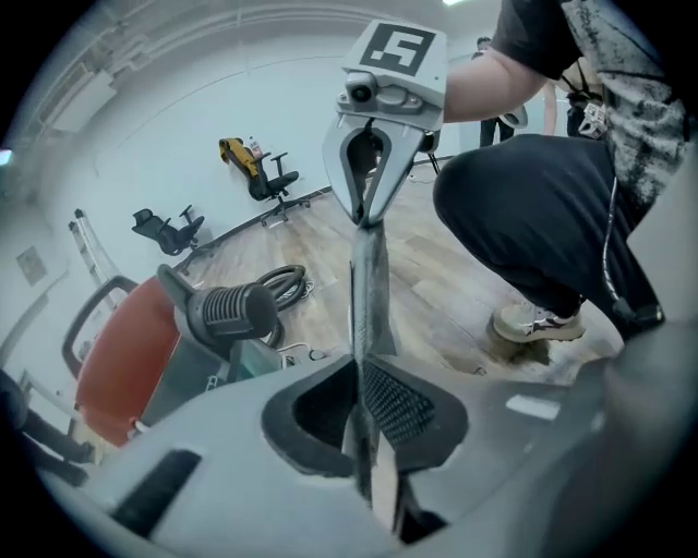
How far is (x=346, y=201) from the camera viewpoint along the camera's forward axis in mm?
154

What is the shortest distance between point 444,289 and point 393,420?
61.6 cm

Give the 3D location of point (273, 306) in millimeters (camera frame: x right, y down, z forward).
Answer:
(-80, 30, 155)

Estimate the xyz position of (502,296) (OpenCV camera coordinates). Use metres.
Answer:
(0.546, 0.074, 0.482)

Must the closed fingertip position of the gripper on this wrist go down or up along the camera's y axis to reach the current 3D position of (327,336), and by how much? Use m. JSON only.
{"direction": "down", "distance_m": 0.156}

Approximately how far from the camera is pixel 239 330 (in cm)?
12.2

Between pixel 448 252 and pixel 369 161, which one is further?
pixel 448 252

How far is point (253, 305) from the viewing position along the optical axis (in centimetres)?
12.8

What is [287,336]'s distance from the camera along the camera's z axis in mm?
595

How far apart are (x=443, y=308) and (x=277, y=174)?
271.1 cm

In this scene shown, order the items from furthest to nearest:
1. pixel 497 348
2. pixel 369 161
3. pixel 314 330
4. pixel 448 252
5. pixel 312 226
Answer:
1. pixel 312 226
2. pixel 448 252
3. pixel 314 330
4. pixel 497 348
5. pixel 369 161

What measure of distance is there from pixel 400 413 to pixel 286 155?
2960mm

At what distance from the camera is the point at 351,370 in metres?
0.101

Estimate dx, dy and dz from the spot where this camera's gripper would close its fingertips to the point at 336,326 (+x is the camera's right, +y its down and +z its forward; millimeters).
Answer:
(-69, 127, 473)

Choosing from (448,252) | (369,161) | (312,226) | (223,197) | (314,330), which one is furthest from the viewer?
(223,197)

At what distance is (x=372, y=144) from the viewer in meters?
0.155

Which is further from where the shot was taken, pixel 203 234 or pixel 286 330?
pixel 203 234

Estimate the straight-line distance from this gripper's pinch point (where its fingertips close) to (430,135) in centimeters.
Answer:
20.8

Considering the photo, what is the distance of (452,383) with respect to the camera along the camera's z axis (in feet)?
0.199

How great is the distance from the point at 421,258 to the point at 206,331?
0.801 meters

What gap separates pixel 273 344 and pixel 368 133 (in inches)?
25.36

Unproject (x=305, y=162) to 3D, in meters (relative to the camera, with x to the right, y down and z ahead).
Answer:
(-0.744, -1.795, 2.240)

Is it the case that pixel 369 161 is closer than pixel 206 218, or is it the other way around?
pixel 369 161

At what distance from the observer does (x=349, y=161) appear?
14.9cm

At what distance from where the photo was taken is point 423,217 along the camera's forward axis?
3.571ft

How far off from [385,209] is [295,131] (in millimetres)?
2924

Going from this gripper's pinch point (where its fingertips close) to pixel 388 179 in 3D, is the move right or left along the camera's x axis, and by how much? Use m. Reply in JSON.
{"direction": "right", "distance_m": 0.025}
